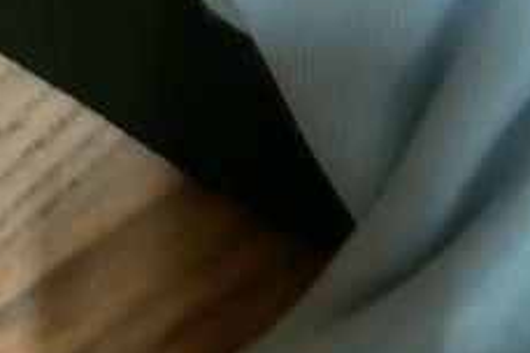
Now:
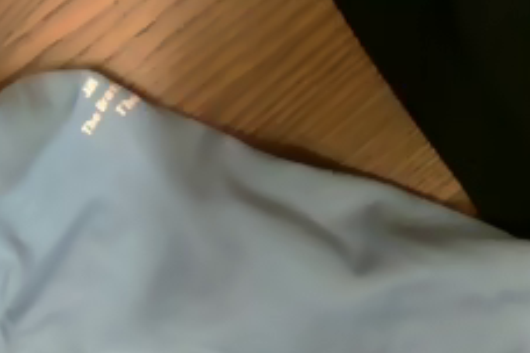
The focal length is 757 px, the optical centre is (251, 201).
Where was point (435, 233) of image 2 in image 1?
out of view
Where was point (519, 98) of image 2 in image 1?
out of view
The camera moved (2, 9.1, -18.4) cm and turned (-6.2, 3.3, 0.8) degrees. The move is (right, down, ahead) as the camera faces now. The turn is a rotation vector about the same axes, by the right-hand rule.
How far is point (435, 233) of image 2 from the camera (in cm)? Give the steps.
In image 1: out of view, so can't triangulate
Depth ≈ 33.5 cm
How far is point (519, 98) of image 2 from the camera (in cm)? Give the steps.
In image 1: out of view, so can't triangulate
Depth ≈ 31.6 cm
